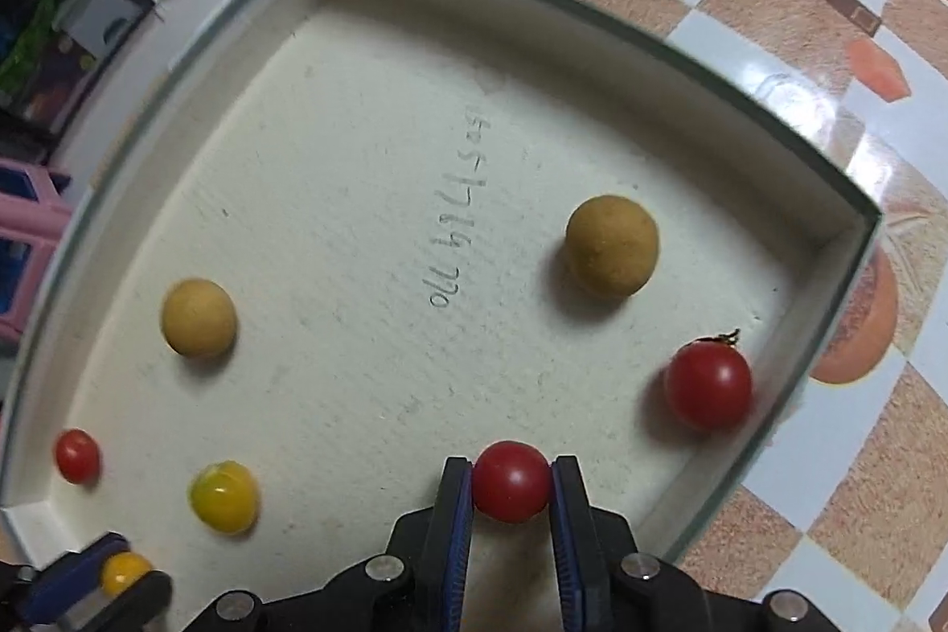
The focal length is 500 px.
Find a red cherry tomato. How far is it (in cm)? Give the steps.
Pixel: (512, 481)
Edge pixels: (512, 441), (512, 523)
Apparent size = 523 - 441 = 82 px
True size ≈ 1.9 cm
Depth = focal length · true size / apparent size = 500 · 1.9 / 82 = 11.6 cm
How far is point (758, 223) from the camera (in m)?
0.13
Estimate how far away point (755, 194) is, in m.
0.13
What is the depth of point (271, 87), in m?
0.15
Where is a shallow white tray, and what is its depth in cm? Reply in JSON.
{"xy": [834, 219], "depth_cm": 11.0}
